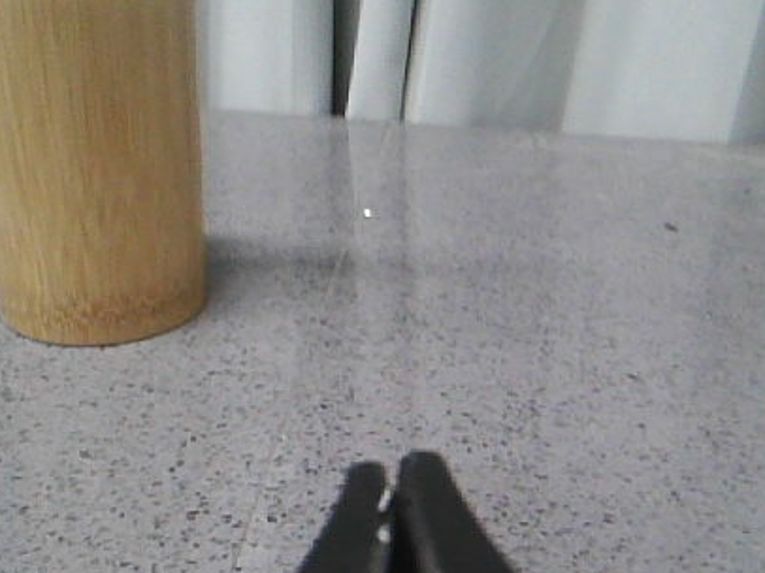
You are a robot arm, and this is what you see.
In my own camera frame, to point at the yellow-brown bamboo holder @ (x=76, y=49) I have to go up.
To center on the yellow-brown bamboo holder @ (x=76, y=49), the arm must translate left.
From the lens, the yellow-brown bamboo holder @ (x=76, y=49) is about 298mm away.
